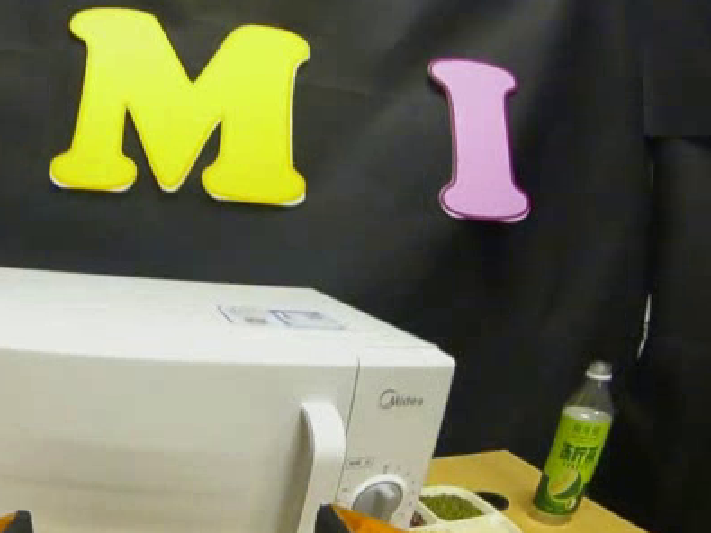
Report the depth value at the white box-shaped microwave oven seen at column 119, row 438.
It's roughly 10.7 inches from the lens.

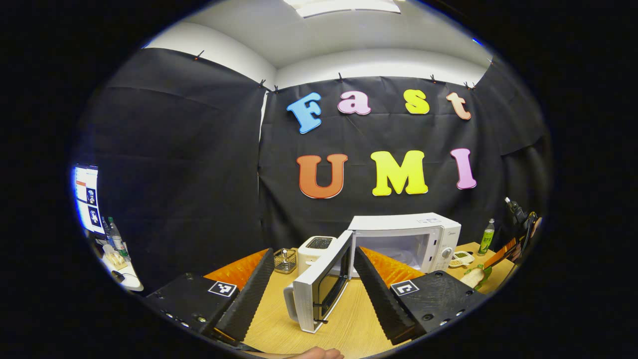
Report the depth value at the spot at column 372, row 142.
It's roughly 33.9 inches from the lens.

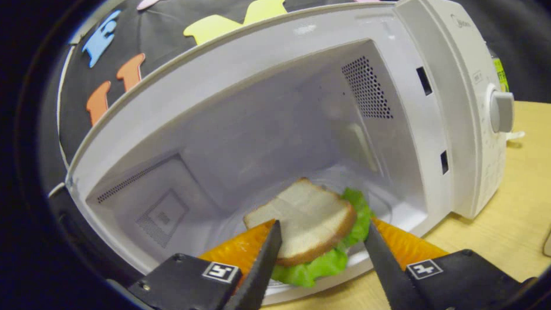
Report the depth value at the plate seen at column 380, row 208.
It's roughly 6.9 inches from the lens.

